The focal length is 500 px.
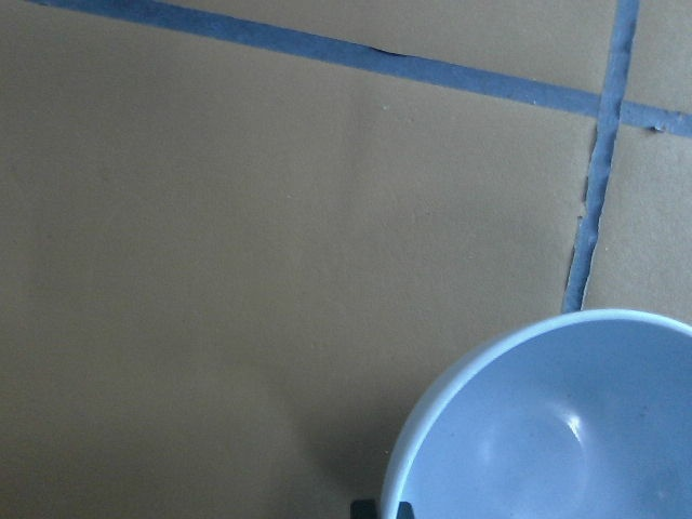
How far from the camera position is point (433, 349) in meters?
0.209

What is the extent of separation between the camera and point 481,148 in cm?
20.8

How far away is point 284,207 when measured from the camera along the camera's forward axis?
20.3 cm

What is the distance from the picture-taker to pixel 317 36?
0.202 m

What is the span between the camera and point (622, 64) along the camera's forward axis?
0.212 metres

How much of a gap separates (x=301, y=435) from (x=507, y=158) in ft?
0.468

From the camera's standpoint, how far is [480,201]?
209mm

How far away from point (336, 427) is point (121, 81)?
163 mm

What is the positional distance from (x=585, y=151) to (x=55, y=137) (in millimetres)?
214

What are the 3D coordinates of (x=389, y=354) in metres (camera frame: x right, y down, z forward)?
(0.018, 0.038, 0.208)

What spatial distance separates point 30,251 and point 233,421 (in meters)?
0.104

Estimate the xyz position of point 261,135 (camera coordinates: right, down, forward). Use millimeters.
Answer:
(-34, -51, 201)

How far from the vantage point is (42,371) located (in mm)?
197

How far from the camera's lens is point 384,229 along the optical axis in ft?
0.677

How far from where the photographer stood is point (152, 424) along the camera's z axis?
7.92 inches

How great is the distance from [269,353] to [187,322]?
35 mm

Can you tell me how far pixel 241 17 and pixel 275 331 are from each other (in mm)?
126

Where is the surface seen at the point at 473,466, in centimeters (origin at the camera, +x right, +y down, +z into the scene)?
(4.8, 7.7, 19.1)
